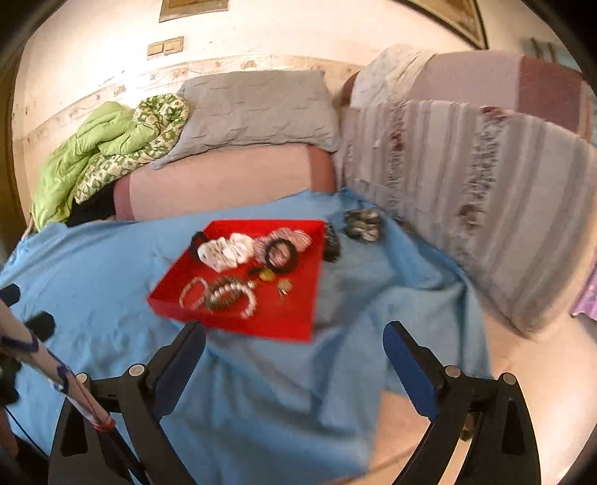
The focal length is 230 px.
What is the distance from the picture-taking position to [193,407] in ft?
0.594

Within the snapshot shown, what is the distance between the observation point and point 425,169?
1.356ft

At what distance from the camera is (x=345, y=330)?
10.16 inches

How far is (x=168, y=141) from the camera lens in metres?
0.596

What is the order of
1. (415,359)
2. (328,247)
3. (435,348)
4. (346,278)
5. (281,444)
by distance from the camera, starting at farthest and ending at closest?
(328,247) > (346,278) > (435,348) > (281,444) > (415,359)

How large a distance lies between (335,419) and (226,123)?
2.592 feet

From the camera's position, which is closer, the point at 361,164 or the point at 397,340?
the point at 397,340

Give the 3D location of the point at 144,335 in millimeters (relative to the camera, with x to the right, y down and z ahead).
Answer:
(-212, 112, 257)

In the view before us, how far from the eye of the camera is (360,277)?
37.8cm

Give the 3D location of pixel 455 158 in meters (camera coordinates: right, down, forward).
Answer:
(0.306, -0.186, 0.324)

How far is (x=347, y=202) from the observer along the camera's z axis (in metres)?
0.691

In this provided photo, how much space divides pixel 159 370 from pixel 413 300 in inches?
10.77

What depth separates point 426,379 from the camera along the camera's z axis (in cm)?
6.2

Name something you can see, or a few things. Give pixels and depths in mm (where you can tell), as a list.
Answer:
- grey scrunchie [362,224]: 459 mm
- black hair tie [282,254]

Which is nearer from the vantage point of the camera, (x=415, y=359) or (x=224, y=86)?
(x=415, y=359)

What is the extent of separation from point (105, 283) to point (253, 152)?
0.589m

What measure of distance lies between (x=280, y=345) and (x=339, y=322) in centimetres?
8.4

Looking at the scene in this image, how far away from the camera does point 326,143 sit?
749 mm
